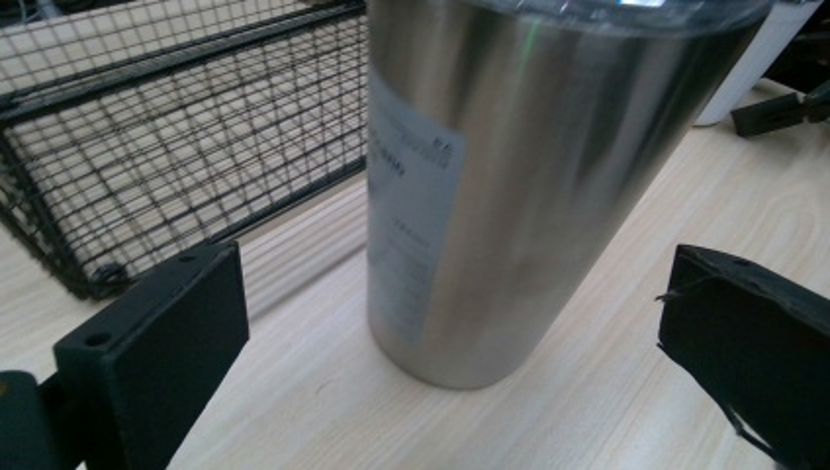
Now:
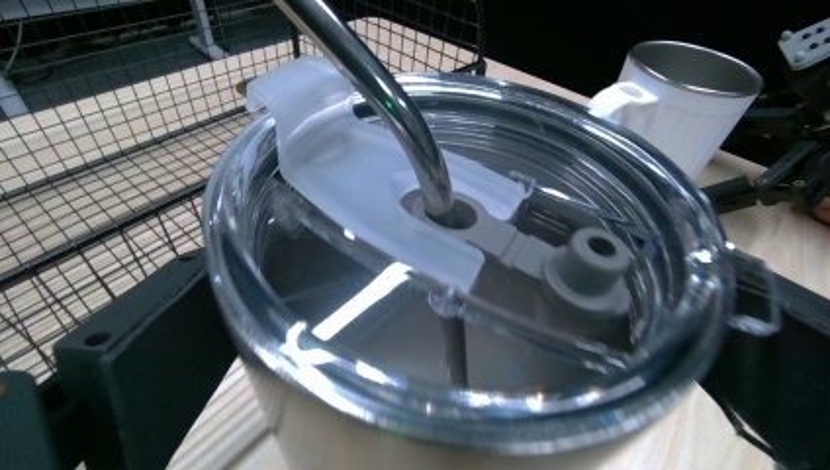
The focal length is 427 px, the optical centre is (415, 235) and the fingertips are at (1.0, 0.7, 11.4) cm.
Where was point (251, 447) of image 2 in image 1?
[325, 272]
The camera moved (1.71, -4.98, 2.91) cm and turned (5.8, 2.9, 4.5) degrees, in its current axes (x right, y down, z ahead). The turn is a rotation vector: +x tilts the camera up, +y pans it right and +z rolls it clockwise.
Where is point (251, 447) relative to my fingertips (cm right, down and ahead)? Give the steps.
Match in image 1: (325, 272)
Lens distortion: small
With the camera's turn undone = (325, 272) rotated by (-5.8, -2.9, -4.5) degrees = (306, 325)
Parallax in y = 325 - 447 = -122 px
Pixels from centre = 325 - 235 = 90 px
Depth = (focal length * move down - pixels from centre * move ahead) / parallax = (427 * (-4.98) - 90 * 2.91) / (-122) = (-2126.46 - 261.9) / (-122) = -2388.36 / (-122) = 19.6 cm
Right of the camera = (x - centre x) * depth / focal length = (251 - 415) * 19.6 / 427 = -7.5 cm
Down from the camera = (y - centre y) * depth / focal length = (447 - 235) * 19.6 / 427 = 9.7 cm
Offset = (right, down, depth) - fingertips = (-7.5, 9.7, 19.6) - (1.0, 0.7, 11.4) = (-8.5, 9.0, 8.2) cm
If I closed now, would that point be between the fingertips? no
